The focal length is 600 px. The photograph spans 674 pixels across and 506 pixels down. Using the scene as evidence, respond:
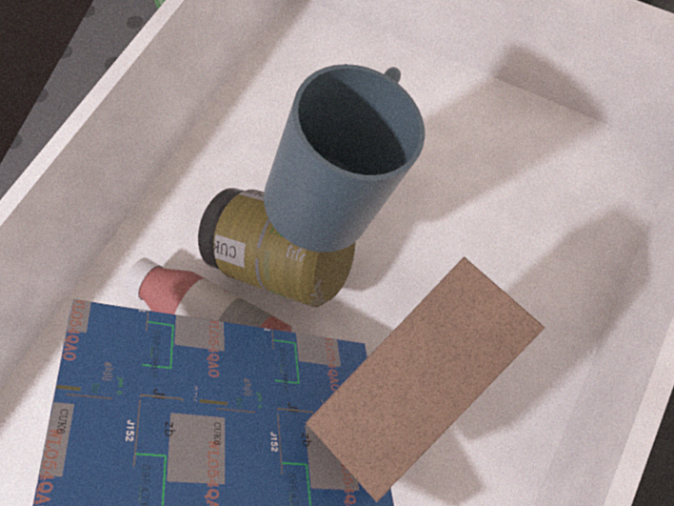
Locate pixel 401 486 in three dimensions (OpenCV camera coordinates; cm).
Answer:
(4.4, 16.2, 42.3)

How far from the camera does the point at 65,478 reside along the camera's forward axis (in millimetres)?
288

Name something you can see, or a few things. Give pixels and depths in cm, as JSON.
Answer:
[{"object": "jar", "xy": [266, 252], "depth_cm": 40.5}, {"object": "mug", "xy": [353, 140], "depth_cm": 39.1}, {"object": "box", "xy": [423, 376], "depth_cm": 32.3}]

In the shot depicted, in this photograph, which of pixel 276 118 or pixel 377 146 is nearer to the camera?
pixel 377 146

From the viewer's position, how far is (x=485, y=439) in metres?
0.43

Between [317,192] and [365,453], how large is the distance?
0.14 meters

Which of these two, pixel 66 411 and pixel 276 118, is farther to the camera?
pixel 276 118

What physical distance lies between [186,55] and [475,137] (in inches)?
9.85

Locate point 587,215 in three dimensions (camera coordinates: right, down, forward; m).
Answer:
(0.203, -0.030, 0.494)

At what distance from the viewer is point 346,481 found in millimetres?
355

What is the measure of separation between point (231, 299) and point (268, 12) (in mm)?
287

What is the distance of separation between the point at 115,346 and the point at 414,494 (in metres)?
0.23

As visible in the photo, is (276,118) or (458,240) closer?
(458,240)

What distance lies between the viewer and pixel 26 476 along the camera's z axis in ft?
1.40

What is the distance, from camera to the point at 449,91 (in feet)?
1.77

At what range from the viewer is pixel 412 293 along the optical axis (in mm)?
473

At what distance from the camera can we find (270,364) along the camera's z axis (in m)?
0.38

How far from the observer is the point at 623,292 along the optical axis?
46.4 cm
